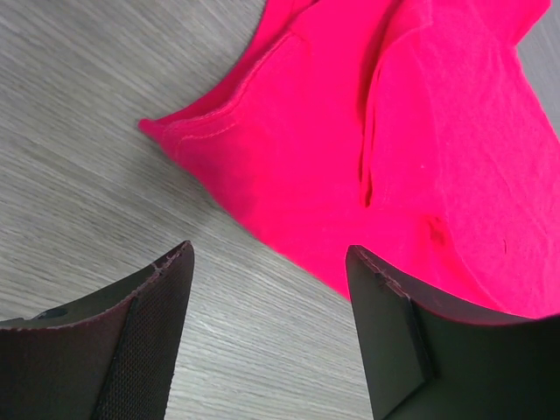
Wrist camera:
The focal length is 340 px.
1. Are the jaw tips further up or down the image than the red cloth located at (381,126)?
Down.
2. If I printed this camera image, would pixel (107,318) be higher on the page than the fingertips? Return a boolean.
False.
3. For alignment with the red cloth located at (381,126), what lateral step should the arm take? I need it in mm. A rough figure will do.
Right 79 mm.
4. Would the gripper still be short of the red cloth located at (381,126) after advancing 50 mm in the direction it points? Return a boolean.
True
